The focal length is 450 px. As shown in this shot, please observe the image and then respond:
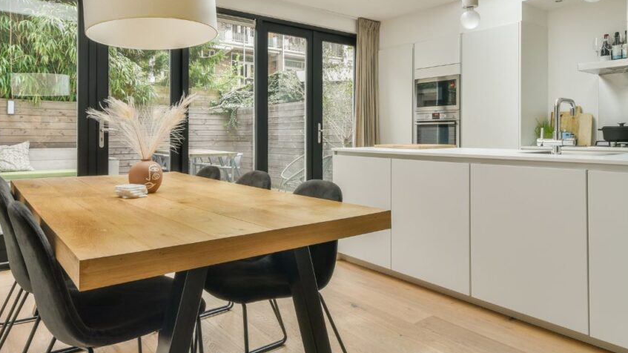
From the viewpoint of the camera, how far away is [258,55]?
463 centimetres

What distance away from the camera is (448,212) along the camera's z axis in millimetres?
2713

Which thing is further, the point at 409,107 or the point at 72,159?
the point at 409,107

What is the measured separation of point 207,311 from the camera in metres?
2.55

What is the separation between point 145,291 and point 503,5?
4329mm

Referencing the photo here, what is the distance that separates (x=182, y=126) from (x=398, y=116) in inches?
103

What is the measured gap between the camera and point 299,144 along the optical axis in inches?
205

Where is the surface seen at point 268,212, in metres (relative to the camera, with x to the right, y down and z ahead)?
(-0.15, 0.11, 1.46)

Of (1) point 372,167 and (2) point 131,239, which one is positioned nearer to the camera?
(2) point 131,239

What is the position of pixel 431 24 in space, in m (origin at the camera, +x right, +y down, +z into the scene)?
(1.30, -1.71, 5.05)

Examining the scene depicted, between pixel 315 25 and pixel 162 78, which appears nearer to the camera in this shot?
pixel 162 78

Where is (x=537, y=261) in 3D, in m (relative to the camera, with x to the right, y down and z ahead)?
(1.10, 0.41, 2.35)

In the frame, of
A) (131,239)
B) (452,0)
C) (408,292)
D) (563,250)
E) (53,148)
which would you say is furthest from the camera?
(452,0)

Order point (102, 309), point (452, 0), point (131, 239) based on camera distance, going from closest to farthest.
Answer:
point (131, 239)
point (102, 309)
point (452, 0)

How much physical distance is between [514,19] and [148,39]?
370cm

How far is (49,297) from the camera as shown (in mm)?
1141

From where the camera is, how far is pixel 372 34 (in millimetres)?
5524

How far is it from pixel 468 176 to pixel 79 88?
295 cm

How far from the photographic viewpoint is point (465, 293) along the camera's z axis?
2673mm

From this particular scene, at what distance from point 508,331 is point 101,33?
2.39 m

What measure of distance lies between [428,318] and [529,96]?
286 cm

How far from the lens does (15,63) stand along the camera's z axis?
3238 mm

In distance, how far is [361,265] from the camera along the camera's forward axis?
3.39 m
